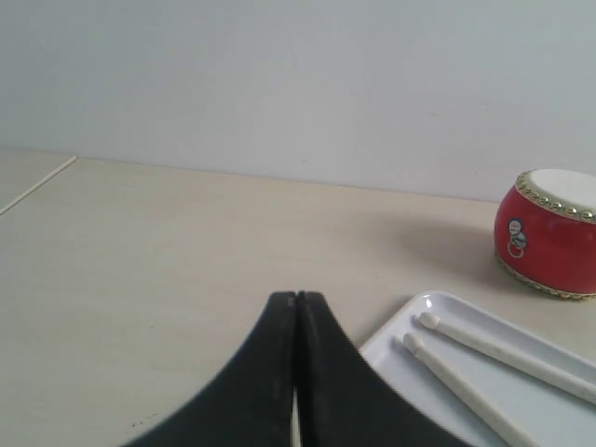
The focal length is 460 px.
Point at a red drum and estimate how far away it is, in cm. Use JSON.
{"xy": [549, 233], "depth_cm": 46.1}
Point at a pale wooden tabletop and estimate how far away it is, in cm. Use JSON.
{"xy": [187, 242], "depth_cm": 52.7}
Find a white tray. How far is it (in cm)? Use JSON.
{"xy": [535, 406], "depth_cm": 35.9}
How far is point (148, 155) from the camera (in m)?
0.70
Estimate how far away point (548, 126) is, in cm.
63.5
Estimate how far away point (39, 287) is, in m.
0.44
